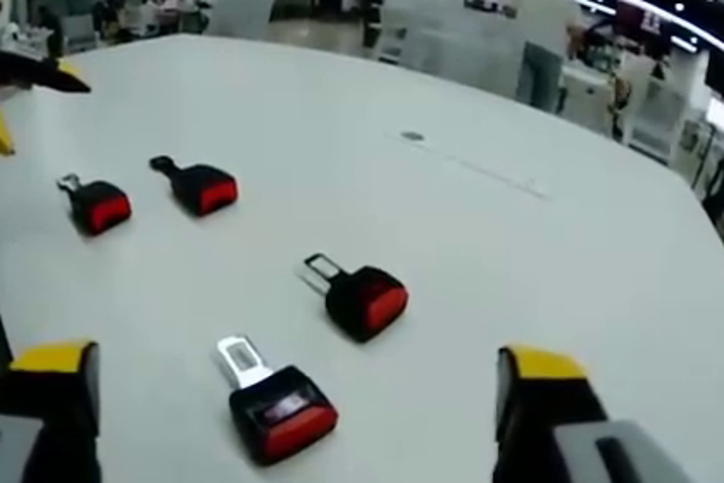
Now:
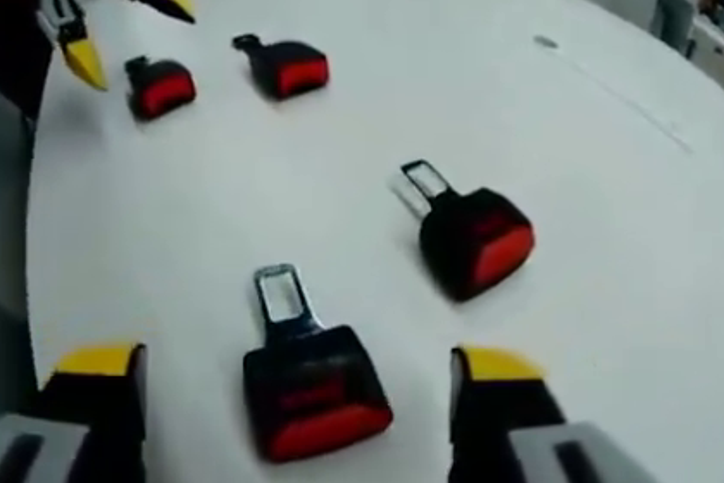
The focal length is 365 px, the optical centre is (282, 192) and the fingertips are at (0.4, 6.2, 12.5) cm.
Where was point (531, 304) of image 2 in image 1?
[414, 340]
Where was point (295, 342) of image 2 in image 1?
[260, 381]
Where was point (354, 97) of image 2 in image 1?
[259, 206]
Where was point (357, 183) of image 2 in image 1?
[270, 276]
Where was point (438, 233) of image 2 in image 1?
[338, 301]
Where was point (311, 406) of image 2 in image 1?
[284, 418]
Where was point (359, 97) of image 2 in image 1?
[262, 208]
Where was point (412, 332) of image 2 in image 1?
[333, 366]
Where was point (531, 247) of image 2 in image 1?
[407, 301]
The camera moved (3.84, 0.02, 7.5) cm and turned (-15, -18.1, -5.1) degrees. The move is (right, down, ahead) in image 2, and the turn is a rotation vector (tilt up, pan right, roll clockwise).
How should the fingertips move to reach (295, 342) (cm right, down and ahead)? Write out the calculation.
Match in image 1: (260, 381)
Lens distortion: too large to triangulate
Depth: about 13.2 cm
Right of the camera: about 0.5 cm
Down from the camera: about 5.8 cm
From the fingertips = (right, down, depth) - fingertips = (0.5, 5.8, 13.2) - (0.4, 6.2, 12.5) = (0.1, -0.4, 0.7) cm
Between the fingers? maybe
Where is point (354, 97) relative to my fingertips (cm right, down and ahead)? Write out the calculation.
Match in image 1: (259, 206)
Lens distortion: too large to triangulate
Depth: about 29.4 cm
Right of the camera: about 6.0 cm
Down from the camera: about -7.9 cm
From the fingertips = (right, down, depth) - fingertips = (6.0, -7.9, 29.4) - (0.4, 6.2, 12.5) = (5.6, -14.1, 16.9) cm
Between the fingers? no
